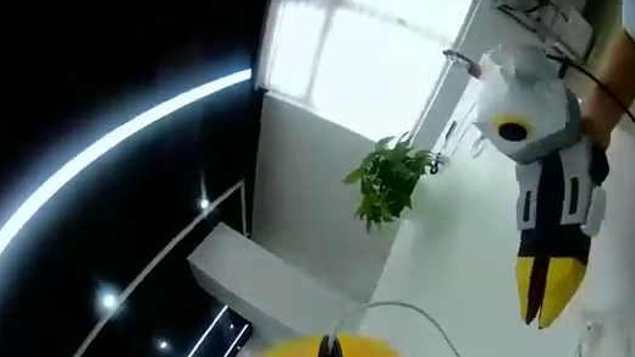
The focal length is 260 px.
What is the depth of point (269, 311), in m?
2.63
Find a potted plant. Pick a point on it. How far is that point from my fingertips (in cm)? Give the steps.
Where the fingertips would meet: at (320, 318), depth ≈ 12.4 cm
Potted plant: at (388, 172), depth ≈ 86.9 cm
Forward = object depth − fingertip depth = 86.9 − 12.4 = 74.5 cm
Right of the fingertips ≈ 22.2 cm
Down from the fingertips ≈ -20.7 cm
Total distance = √(forward² + right² + down²) = √(74.5² + 22.2² + (-20.7)²) = 80.4 cm
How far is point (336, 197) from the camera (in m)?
3.12
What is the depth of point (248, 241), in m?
3.05
